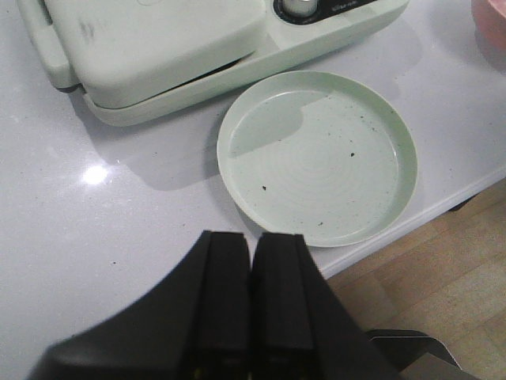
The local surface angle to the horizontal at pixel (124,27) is 6 deg.
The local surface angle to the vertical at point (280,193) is 89 deg.
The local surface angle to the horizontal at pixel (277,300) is 46 deg.
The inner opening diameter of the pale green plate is 6.6 inches.
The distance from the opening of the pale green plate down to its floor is 0.6 inches.
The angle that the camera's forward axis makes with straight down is 24 deg.
